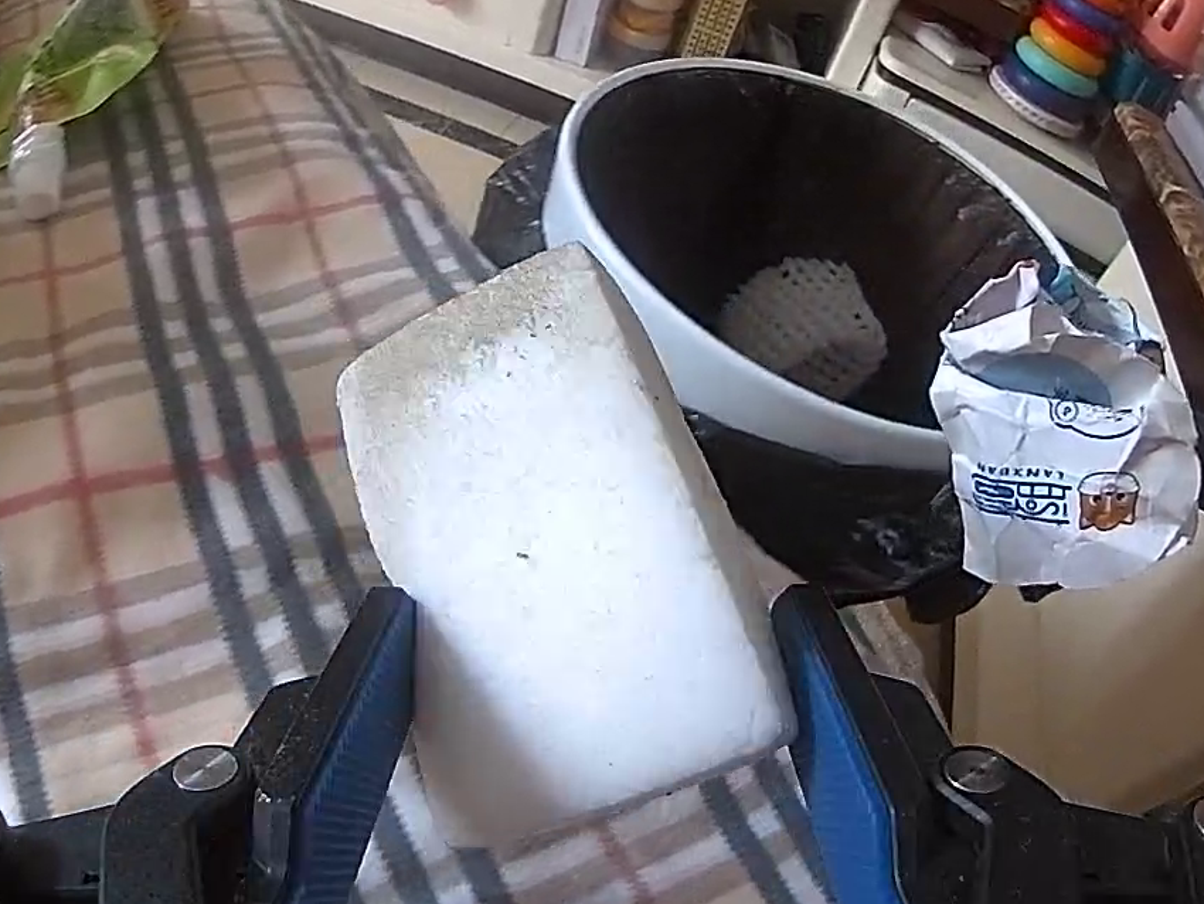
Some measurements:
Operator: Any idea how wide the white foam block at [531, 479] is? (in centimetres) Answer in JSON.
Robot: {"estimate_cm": 4.4}
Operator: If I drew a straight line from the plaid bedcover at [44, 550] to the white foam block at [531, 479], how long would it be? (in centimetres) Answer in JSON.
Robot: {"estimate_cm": 12.3}
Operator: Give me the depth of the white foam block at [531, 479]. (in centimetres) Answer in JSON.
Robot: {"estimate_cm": 11.4}
